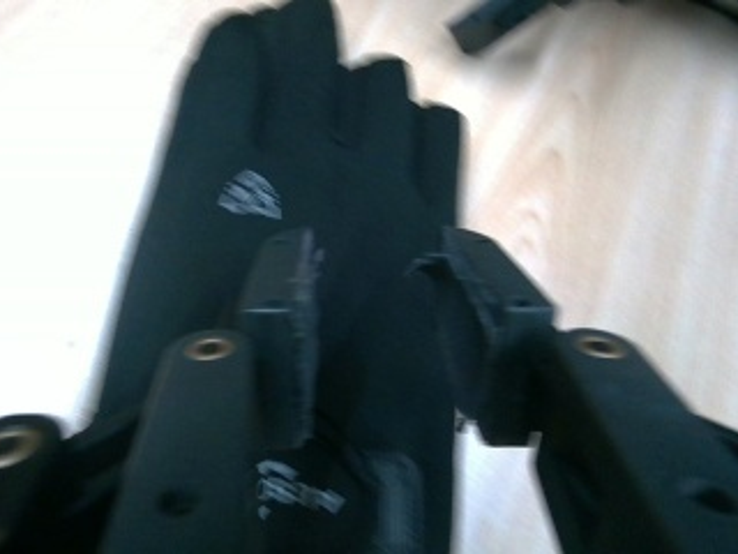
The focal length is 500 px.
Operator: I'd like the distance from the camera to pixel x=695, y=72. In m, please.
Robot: 0.276 meters
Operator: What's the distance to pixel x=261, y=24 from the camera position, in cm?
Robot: 20.8 centimeters
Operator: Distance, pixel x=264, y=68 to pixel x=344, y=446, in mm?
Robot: 146 millimeters
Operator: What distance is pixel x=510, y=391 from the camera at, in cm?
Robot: 8.3 centimeters
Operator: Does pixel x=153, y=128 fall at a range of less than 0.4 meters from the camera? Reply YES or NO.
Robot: YES
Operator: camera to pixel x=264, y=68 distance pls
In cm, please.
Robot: 19.6 centimeters
